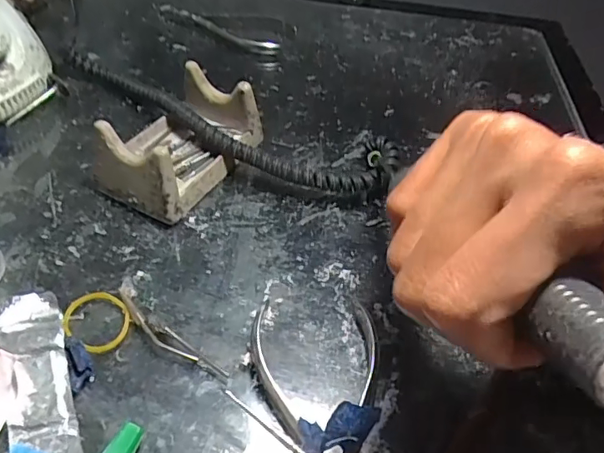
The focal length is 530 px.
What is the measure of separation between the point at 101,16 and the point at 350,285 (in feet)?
1.19

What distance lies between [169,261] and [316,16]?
12.32 inches

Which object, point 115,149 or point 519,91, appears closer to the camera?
point 115,149

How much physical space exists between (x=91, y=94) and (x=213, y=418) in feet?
0.88

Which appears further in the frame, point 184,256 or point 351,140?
point 351,140

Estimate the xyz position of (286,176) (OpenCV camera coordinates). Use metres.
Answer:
(-0.009, -0.030, 0.320)

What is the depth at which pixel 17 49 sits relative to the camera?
346 millimetres

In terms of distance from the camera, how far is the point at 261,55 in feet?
1.45

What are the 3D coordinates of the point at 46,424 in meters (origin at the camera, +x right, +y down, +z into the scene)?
(-0.105, 0.081, 0.218)

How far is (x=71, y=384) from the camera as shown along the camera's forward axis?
22.9 cm

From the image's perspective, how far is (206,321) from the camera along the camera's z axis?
0.26 meters

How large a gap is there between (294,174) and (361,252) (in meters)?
0.06

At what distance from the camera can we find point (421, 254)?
14.1 cm

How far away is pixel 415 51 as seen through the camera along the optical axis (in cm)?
47.4

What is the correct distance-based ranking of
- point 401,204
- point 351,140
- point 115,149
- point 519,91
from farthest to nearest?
point 519,91 > point 351,140 > point 115,149 > point 401,204

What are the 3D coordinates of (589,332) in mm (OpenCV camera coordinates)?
(57, 21, 106)

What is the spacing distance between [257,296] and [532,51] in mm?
377

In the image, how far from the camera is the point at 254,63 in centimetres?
43.9

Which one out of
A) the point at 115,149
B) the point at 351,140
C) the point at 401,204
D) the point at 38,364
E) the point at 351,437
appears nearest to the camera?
the point at 401,204

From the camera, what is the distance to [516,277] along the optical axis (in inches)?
4.70

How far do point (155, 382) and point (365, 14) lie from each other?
16.27 inches

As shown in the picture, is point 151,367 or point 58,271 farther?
point 58,271

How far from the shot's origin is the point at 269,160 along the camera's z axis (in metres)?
0.32
